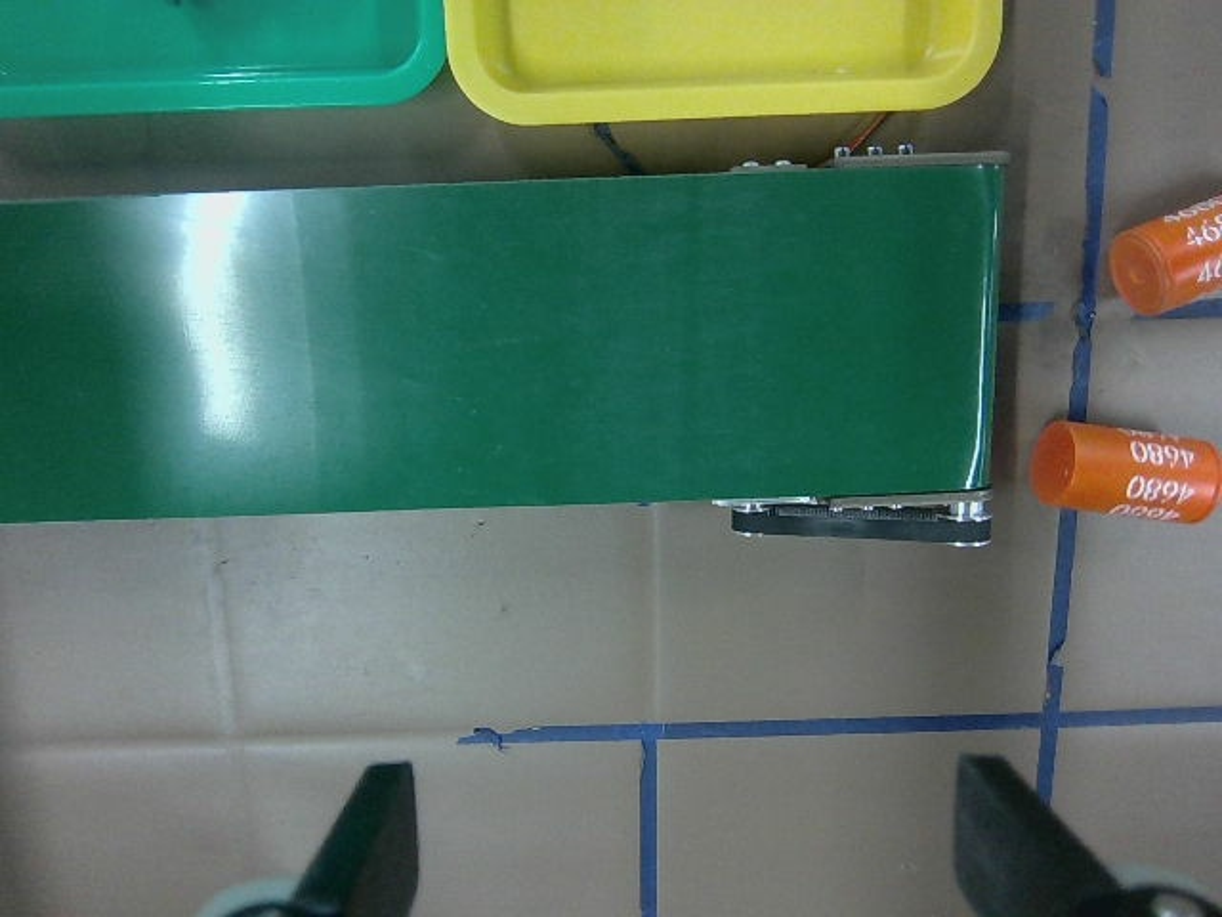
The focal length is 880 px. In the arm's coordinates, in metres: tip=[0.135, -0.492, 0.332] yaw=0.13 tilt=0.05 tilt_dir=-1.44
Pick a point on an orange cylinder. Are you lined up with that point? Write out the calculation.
Orange cylinder: pixel (1089, 467)
Where the gripper would land: (642, 503)
Offset right in the image ≈ 0.231 m
Offset up in the image ≈ 0.009 m
Image right, in the arm's axes = (cos(yaw), sin(yaw)) = (cos(0.13), sin(0.13)) = (0.992, 0.130)
Image up, in the arm's axes = (-sin(yaw), cos(yaw)) = (-0.130, 0.992)
Move = offset right × image right + offset up × image up = 0.231 × (0.992, 0.130) + 0.009 × (-0.130, 0.992) = (0.228, 0.039) m
Target = tip + move = (0.135, -0.492) + (0.228, 0.039) = (0.363, -0.453) m
Length of the move = √(0.228² + 0.039²) = 0.231 m
Lined up (within 0.02 m)? 0.231 ≥ 0.02, so no
